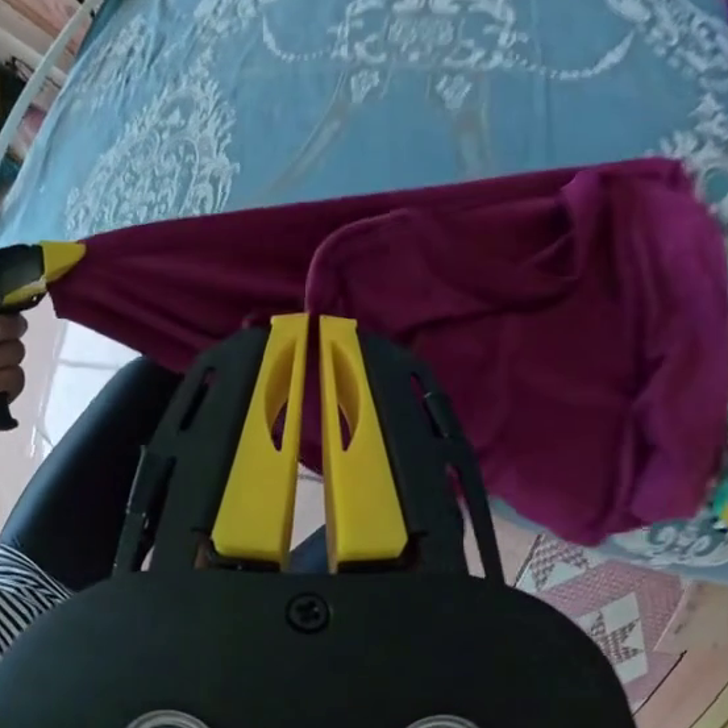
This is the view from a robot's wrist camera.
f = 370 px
Find the distance between the surface at column 533, row 67 and the surface at column 133, row 424. Answer in centimetres. Just the number.
85.5
Calculate the distance from the surface at column 79, row 88 to the surface at column 373, row 38. Answer in centimetres. Just the number.
109.2
The surface at column 461, row 17 is less than 40 centimetres from camera, true? Write 1 for yes and 0 for no.
0
What's the depth to the surface at column 213, row 615 in centimetres? Just the number.
4.6
Can you tell me which is farther away, the surface at column 133, row 424 or the surface at column 79, row 88?
surface at column 79, row 88
How far back from the lens is the surface at column 597, row 153 in centimetres? Just the number.
41.9
